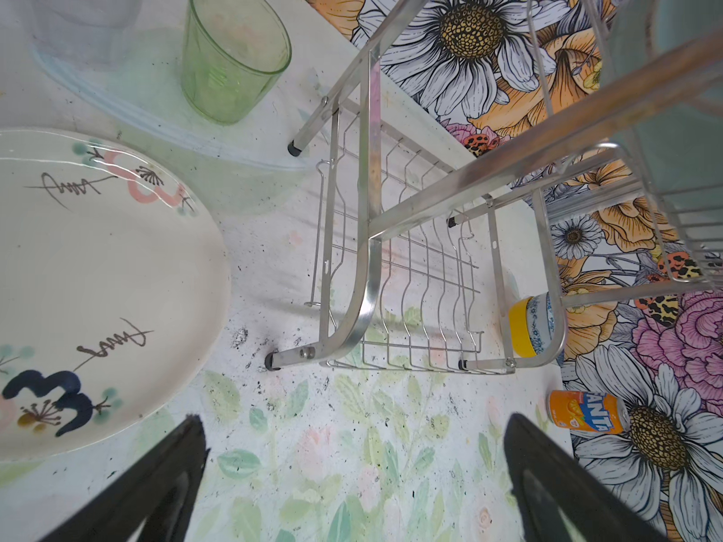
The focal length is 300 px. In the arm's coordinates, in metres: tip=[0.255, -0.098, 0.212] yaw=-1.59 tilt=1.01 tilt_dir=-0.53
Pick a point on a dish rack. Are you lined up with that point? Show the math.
Dish rack: pixel (411, 213)
Spot straight below the gripper: (196, 406)
Error right in the image ≈ 0.051 m
Error up in the image ≈ 0.097 m
Image right, in the arm's axes = (cos(yaw), sin(yaw)) = (cos(-1.59), sin(-1.59)) = (-0.019, -1.000)
Image up, in the arm's axes = (-sin(yaw), cos(yaw)) = (1.000, -0.019)
Move = error right * image right + error up * image up = 0.051 * (-0.019, -1.000) + 0.097 * (1.000, -0.019) = (0.096, -0.053) m
Goal = tip + move = (0.255, -0.098) + (0.096, -0.053) = (0.351, -0.151) m
Distance to move = sqrt(0.096^2 + (-0.053)^2) = 0.110 m
Lined up (within 0.02 m)? 0.110 >= 0.02, so no
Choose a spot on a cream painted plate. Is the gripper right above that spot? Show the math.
Cream painted plate: pixel (83, 268)
Spot straight below the gripper: (196, 406)
Error right in the image ≈ -0.090 m
Error up in the image ≈ 0.087 m
Image right, in the arm's axes = (cos(yaw), sin(yaw)) = (cos(-1.59), sin(-1.59)) = (-0.019, -1.000)
Image up, in the arm's axes = (-sin(yaw), cos(yaw)) = (1.000, -0.019)
Move = error right * image right + error up * image up = -0.090 * (-0.019, -1.000) + 0.087 * (1.000, -0.019) = (0.089, 0.088) m
Goal = tip + move = (0.255, -0.098) + (0.089, 0.088) = (0.344, -0.010) m
Distance to move = sqrt(0.089^2 + 0.088^2) = 0.125 m
Lined up (within 0.02 m)? 0.125 >= 0.02, so no
